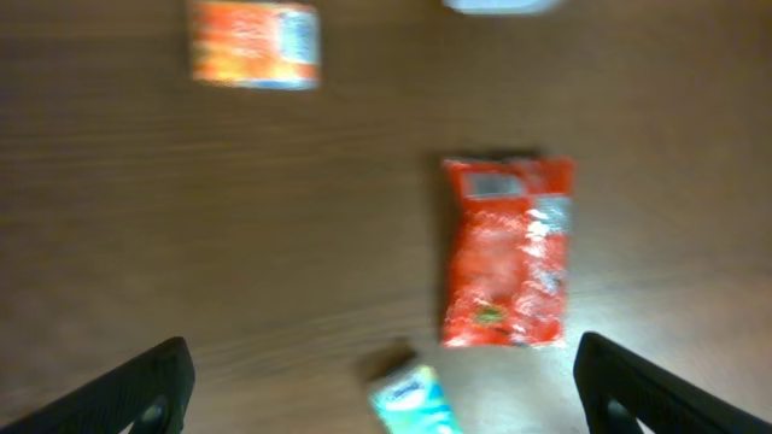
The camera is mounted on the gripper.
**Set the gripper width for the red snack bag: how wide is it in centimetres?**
9.5

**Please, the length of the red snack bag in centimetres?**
15.9

